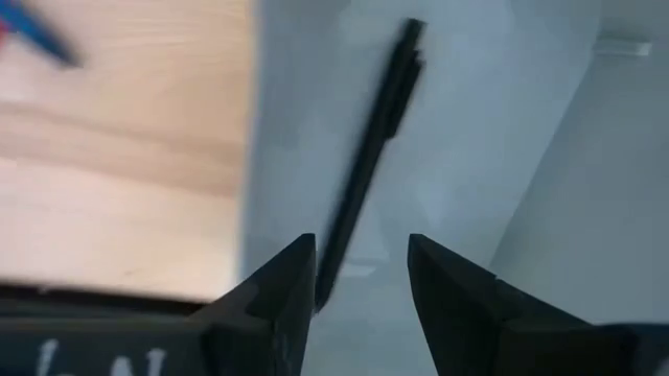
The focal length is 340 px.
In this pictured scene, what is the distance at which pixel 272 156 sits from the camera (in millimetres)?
148

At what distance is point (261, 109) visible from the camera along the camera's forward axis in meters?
0.14

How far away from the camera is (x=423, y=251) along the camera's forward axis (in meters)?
0.09

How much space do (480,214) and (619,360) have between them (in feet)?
0.45

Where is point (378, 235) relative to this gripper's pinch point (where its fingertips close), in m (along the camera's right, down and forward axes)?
(0.011, 0.006, 0.062)

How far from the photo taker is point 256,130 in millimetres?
142

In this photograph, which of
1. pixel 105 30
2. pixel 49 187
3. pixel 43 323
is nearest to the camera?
pixel 43 323

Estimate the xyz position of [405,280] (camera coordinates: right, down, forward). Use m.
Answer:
(0.038, 0.051, 0.186)

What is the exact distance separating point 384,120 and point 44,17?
12.7 centimetres

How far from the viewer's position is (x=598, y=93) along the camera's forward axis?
0.424 feet

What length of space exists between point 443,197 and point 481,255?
0.142 feet

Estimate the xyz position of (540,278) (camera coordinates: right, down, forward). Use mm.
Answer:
(91, 41, 149)

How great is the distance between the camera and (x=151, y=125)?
138 millimetres

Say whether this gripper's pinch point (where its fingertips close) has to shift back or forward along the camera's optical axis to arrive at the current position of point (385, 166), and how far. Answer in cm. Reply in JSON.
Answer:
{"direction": "forward", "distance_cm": 4.4}

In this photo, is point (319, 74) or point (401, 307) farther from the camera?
point (401, 307)

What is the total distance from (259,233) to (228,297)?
104mm

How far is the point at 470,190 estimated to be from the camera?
0.16m

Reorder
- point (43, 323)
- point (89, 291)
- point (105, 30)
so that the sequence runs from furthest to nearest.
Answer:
point (89, 291), point (105, 30), point (43, 323)

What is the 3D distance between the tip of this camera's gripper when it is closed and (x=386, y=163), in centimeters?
5.3

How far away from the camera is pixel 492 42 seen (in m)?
0.13

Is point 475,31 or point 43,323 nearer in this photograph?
point 43,323

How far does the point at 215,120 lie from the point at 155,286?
101mm

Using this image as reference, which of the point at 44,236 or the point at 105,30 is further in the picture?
the point at 44,236

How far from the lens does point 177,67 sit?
0.419 ft

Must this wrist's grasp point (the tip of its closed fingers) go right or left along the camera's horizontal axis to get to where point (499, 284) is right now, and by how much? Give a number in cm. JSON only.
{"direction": "right", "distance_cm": 2.4}

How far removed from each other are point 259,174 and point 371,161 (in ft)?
0.17

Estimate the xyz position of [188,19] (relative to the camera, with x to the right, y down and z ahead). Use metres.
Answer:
(-0.052, -0.060, 0.120)
